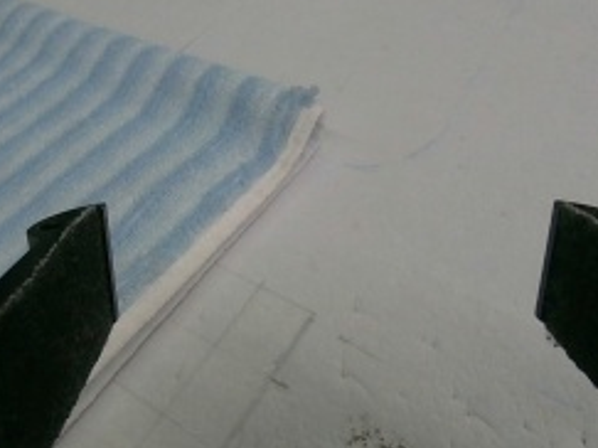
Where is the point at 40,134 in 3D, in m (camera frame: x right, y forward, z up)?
(-0.112, 0.225, 0.039)

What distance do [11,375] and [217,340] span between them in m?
0.095

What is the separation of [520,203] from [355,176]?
0.189 ft

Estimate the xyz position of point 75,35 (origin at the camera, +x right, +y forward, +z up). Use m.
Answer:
(-0.119, 0.274, 0.100)

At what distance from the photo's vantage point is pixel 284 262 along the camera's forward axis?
0.579 ft

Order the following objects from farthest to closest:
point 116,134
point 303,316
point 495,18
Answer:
point 495,18, point 116,134, point 303,316

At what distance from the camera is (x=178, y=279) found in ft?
0.563

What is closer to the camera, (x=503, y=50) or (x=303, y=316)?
(x=303, y=316)

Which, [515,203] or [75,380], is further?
[515,203]

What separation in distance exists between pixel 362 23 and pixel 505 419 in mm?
200

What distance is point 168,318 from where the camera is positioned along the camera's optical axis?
16.5 centimetres

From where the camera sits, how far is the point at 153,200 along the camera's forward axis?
7.64 inches

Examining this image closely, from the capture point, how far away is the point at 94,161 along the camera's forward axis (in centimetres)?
21.1

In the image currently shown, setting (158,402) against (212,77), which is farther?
(212,77)

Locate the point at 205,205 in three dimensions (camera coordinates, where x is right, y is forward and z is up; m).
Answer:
(-0.034, 0.193, 0.007)

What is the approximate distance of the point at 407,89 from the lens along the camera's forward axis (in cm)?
23.2

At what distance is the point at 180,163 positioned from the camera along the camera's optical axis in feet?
0.686

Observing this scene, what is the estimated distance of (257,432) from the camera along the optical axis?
141 millimetres

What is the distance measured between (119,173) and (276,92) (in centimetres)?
7.6

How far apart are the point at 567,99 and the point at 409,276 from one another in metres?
0.114

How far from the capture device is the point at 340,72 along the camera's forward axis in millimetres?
243

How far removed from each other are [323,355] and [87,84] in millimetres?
176

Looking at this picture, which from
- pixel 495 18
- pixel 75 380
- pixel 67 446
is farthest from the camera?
pixel 495 18
